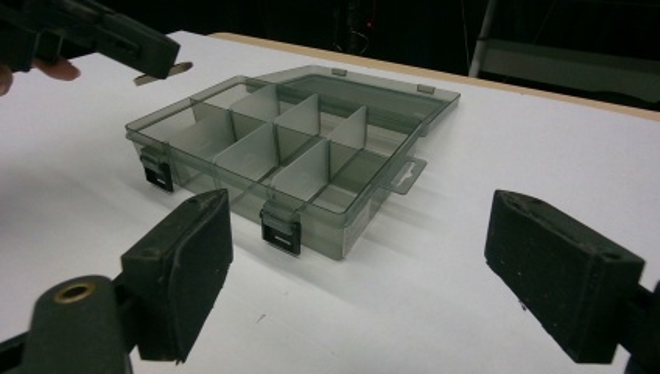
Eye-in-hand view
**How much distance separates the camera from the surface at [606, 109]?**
15.4 inches.

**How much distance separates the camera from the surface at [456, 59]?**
63.7 inches.

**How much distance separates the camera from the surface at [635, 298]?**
2.4 inches.

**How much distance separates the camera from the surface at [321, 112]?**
12.2 inches.

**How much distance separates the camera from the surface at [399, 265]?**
8.0 inches.

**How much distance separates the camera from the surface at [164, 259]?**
2.4 inches.

